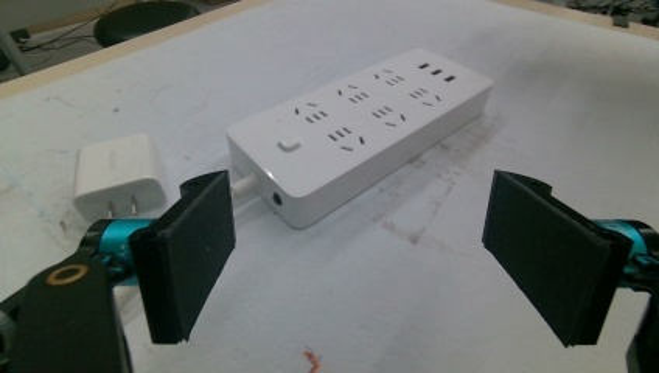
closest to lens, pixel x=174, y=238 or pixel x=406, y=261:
pixel x=174, y=238
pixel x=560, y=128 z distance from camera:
29 centimeters
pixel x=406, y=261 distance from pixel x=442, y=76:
17 centimeters
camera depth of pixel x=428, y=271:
19 centimeters
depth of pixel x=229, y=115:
29 centimeters
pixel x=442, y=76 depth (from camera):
29 centimeters
